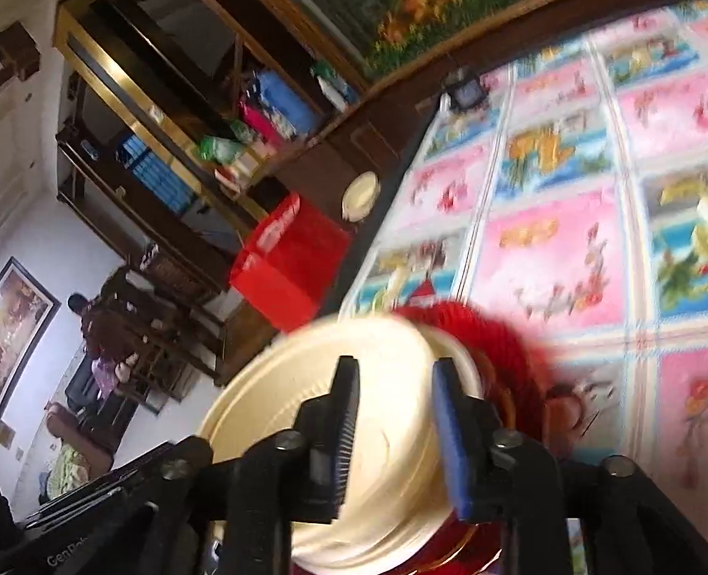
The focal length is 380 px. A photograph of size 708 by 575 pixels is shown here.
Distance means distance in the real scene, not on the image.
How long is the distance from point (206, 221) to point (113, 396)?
92.21 inches

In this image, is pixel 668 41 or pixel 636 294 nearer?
pixel 636 294

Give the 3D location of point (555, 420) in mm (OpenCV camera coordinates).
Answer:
(108, 75, 178)

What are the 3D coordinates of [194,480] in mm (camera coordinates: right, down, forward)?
(-38, 44, 74)

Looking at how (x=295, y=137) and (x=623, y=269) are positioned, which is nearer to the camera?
(x=623, y=269)

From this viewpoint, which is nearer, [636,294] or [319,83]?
[636,294]

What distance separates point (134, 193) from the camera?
3323 millimetres

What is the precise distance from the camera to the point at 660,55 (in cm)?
27.4

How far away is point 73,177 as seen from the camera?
11.734 ft

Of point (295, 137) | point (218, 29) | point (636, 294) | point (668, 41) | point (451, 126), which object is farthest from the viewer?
point (218, 29)

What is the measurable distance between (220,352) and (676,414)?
1.444 meters

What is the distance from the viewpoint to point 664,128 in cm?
22.5

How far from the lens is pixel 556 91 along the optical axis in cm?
38.6

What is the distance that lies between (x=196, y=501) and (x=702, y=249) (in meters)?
0.270

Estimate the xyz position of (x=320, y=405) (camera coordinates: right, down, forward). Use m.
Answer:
(-0.010, 0.034, 0.105)

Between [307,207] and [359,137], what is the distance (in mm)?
890

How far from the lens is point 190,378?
120.58 inches

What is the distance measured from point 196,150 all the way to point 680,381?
2.265m

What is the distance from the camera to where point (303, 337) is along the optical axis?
0.233m

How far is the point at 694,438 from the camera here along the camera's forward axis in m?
0.113

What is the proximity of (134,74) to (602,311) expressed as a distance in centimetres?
240.1

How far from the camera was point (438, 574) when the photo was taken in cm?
13.8

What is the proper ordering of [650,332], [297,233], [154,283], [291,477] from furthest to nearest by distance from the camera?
[154,283] → [297,233] → [650,332] → [291,477]
